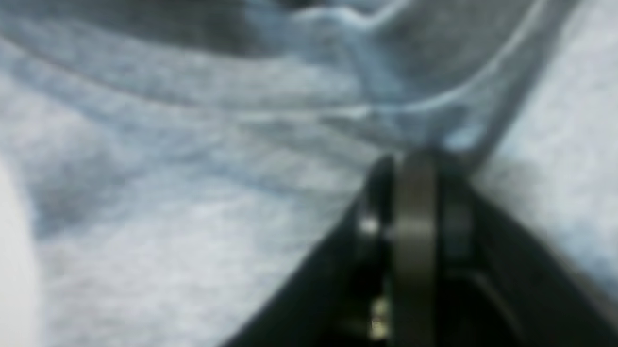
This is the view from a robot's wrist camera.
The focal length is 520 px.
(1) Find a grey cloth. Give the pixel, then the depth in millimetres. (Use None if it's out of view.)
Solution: [153, 280], 130 mm
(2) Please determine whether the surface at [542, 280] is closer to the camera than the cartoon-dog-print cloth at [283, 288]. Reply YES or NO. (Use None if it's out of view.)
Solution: None
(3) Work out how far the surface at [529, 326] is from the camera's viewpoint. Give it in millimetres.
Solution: 63
